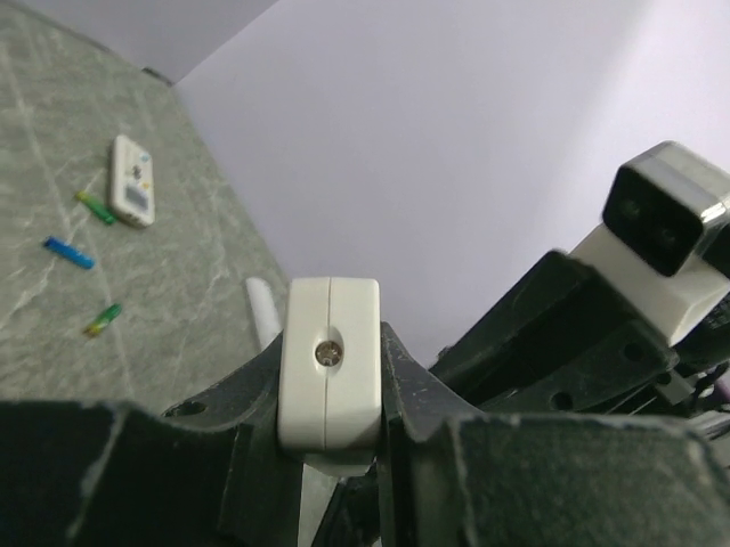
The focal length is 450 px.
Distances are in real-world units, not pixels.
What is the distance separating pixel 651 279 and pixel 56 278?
0.43 metres

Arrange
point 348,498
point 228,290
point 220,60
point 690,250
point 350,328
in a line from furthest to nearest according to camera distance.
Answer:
point 220,60 → point 228,290 → point 348,498 → point 690,250 → point 350,328

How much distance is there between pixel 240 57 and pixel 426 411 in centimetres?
88.6

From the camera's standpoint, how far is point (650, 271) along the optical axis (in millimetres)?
186

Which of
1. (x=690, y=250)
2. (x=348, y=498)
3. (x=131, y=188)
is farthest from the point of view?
(x=348, y=498)

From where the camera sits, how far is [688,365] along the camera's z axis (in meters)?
0.23

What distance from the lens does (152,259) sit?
506 millimetres

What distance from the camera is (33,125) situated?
45.1 centimetres

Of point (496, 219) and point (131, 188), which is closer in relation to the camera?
point (131, 188)

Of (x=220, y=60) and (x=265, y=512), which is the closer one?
(x=265, y=512)

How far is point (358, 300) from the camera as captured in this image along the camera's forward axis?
3.81 inches

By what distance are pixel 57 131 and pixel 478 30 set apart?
2.083 ft

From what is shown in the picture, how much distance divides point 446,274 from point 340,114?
1.124 ft

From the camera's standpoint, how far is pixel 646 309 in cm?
18.4

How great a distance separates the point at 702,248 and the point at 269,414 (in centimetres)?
17.3

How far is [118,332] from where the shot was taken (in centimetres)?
40.7

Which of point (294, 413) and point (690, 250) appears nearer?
point (294, 413)

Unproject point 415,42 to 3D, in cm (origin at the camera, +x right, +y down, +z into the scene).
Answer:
(8.9, -39.9, 75.7)

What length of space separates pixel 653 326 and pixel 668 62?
72.2 cm

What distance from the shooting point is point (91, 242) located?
1.432 ft

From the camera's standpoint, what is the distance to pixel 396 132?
78.3 centimetres

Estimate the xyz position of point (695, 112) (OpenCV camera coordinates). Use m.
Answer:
(0.522, -0.259, 0.695)

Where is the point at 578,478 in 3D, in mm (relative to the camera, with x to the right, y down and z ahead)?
(15, 14, 32)
